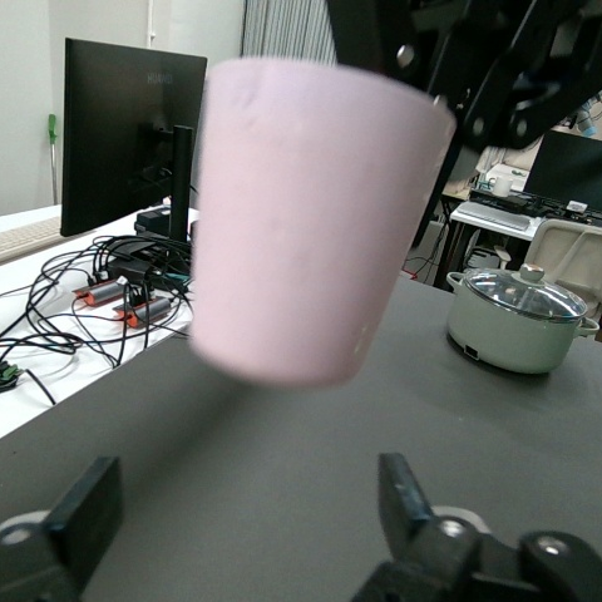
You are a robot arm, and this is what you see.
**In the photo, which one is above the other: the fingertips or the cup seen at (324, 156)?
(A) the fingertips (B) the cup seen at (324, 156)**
B

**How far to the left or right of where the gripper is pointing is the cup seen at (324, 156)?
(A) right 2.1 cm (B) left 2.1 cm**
A

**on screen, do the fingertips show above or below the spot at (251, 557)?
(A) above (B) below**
A

